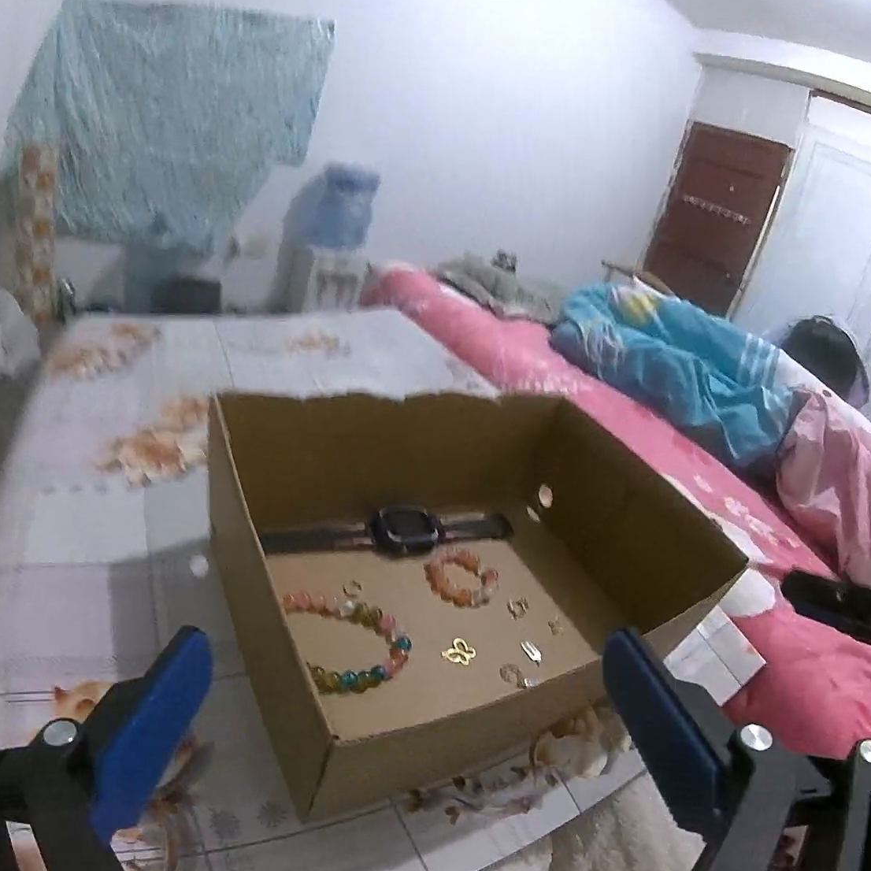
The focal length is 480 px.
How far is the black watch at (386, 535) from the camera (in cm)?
38.4
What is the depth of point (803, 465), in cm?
55.7
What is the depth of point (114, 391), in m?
0.45
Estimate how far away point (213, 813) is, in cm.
18.7
